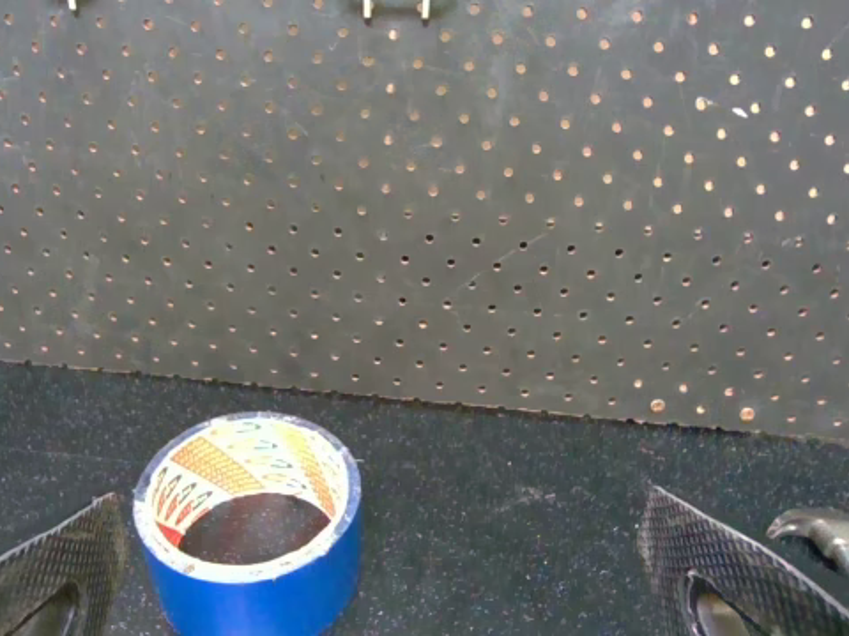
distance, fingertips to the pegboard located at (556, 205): 241 mm
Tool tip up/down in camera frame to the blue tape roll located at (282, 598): down
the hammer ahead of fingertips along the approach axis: 115 mm
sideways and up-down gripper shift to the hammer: 207 mm to the right and 135 mm down
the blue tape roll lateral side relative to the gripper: left
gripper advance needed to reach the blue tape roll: 62 mm
